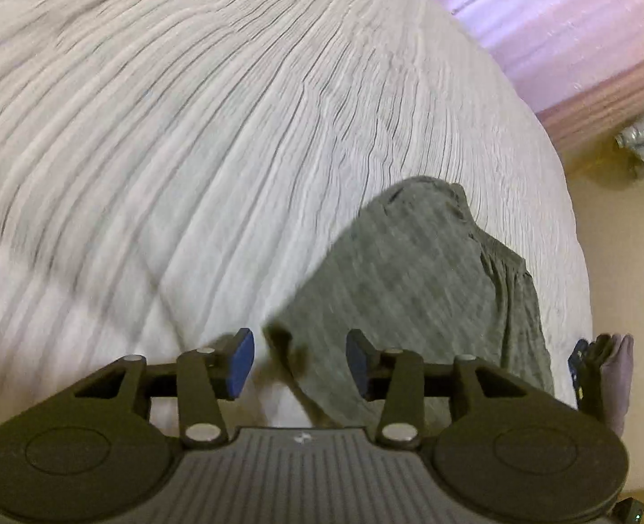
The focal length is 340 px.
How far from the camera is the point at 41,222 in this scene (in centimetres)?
10.8

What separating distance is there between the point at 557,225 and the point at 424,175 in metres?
0.690

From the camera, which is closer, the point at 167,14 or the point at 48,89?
the point at 48,89

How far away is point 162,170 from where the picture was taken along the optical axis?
0.471 feet

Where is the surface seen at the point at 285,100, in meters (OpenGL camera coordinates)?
(-0.025, 0.112, -0.214)

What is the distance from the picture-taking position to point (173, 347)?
0.133 m

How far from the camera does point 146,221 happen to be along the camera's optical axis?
0.135m

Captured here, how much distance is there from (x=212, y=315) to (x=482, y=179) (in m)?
0.452

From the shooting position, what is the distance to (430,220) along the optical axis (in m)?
0.284

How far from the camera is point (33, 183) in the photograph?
10.5 centimetres

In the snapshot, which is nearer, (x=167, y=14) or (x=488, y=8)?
(x=167, y=14)

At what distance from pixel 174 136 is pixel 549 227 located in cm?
82.7

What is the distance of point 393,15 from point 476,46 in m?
0.611

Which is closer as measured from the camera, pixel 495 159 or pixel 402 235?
pixel 402 235

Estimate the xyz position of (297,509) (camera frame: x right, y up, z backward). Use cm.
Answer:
(-0.3, -4.1, -4.5)

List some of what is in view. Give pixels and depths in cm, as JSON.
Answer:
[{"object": "bed", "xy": [174, 148], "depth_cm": 15.0}]

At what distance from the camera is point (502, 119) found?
0.687 metres

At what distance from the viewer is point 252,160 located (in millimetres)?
181
